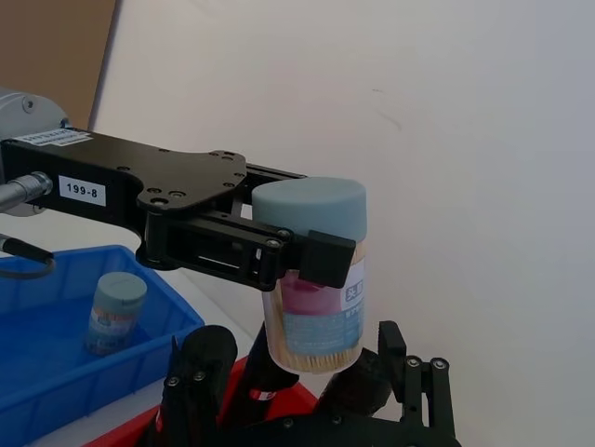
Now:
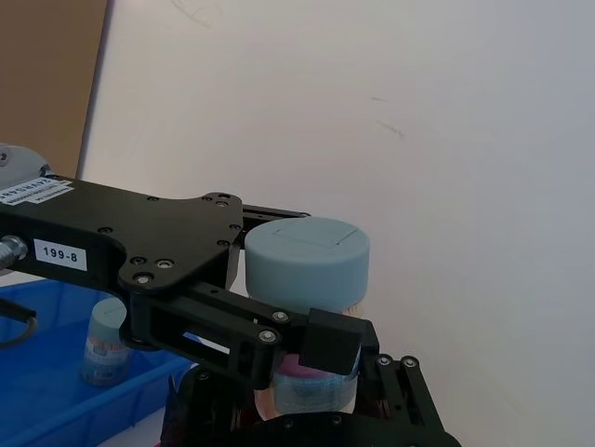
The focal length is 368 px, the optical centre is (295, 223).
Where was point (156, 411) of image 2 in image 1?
[156, 381]
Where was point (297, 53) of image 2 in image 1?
[304, 44]
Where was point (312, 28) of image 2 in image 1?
[319, 19]
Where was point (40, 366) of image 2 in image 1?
[46, 334]
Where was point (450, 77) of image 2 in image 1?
[449, 70]
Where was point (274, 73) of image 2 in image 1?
[281, 62]
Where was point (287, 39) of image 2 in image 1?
[294, 30]
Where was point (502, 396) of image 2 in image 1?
[487, 377]
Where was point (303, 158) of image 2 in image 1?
[305, 146]
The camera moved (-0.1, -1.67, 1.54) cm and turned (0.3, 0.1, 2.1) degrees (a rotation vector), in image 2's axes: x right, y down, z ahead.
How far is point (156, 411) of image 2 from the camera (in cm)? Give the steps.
In image 1: (156, 381)
Lens distortion: small
Without the rotation = (156, 381) rotated by (-0.3, -0.1, -2.1) degrees = (161, 388)
Disparity in y = 388 − 411 = -23 px
Pixels from centre = 388 − 223 = 165 px
Depth = (focal length × move down − pixels from centre × move ahead) / disparity = (368 × (-1.67) − 165 × 1.54) / (-23) = (-614.56 − 254.1) / (-23) = -868.66 / (-23) = 37.8 cm
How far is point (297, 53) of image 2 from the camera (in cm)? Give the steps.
In image 1: (304, 44)
Lens distortion: small
Without the rotation = (304, 44) rotated by (-0.3, -0.1, -2.1) degrees = (297, 46)
Disparity in y = 46 − 53 = -7 px, too small to triangulate
Depth ≈ 44.0 cm
